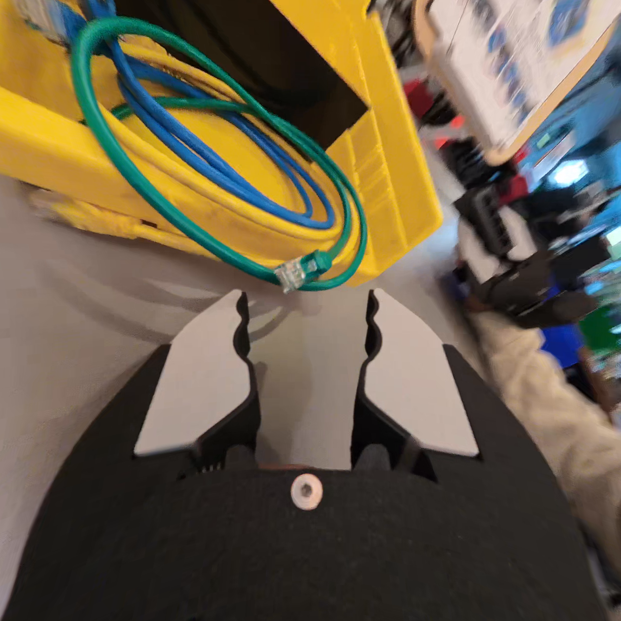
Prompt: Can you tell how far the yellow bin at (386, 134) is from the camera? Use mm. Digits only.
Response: 208

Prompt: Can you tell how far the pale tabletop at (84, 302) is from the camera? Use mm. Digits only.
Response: 117

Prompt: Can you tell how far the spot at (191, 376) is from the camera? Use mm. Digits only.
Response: 78

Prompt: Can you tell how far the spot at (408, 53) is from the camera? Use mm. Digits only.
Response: 3894

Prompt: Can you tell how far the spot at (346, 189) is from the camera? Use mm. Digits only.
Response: 210

